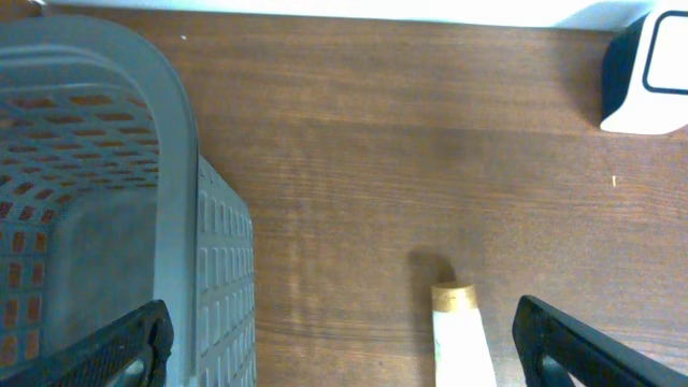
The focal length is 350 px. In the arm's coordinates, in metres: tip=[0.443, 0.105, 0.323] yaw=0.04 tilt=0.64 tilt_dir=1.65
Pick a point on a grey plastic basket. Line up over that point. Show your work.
Grey plastic basket: pixel (127, 230)
Spot straight below the gripper: (350, 274)
Offset right in the image ≈ -0.276 m
Offset up in the image ≈ 0.048 m
Image right, in the arm's axes = (cos(yaw), sin(yaw)) = (cos(0.04), sin(0.04)) = (0.999, 0.040)
Image up, in the arm's axes = (-sin(yaw), cos(yaw)) = (-0.040, 0.999)
Move = offset right × image right + offset up × image up = -0.276 × (0.999, 0.040) + 0.048 × (-0.040, 0.999) = (-0.278, 0.037) m
New position = tip + move = (0.443, 0.105) + (-0.278, 0.037) = (0.165, 0.142) m
Distance to move = √((-0.278)² + 0.037²) = 0.280 m
Lined up before the move (within 0.02 m)? 0.280 ≥ 0.02, so no
